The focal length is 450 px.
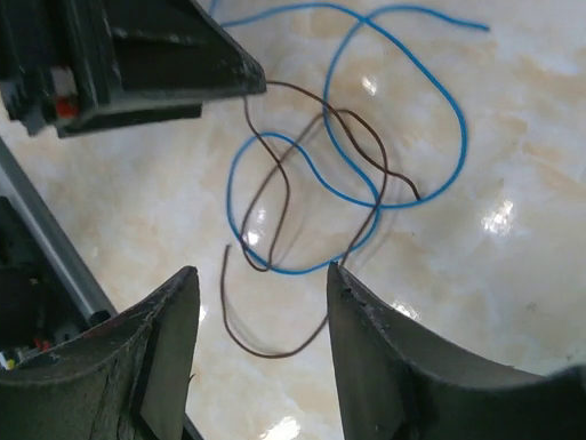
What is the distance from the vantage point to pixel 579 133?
18.3cm

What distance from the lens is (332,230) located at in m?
0.23

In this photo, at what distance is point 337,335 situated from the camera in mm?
126

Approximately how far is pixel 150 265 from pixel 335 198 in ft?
0.46

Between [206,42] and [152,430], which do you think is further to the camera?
[206,42]

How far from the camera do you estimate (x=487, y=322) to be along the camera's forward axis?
20.1 centimetres

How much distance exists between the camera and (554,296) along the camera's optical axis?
0.19 m

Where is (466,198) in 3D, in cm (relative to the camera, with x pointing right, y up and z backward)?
(7.8, 1.0, -20.4)

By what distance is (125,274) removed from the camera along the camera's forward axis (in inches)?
12.20

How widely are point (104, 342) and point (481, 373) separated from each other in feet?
0.21

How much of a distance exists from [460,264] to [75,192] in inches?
10.90

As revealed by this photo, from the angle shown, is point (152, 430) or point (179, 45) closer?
point (152, 430)

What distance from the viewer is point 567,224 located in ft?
0.61

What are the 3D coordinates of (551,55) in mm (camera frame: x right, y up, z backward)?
(107, 68, -187)

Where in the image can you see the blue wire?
[463, 142]

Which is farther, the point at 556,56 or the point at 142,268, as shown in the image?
the point at 142,268

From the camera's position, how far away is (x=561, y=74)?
18.6 cm

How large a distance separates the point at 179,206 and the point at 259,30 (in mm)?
118
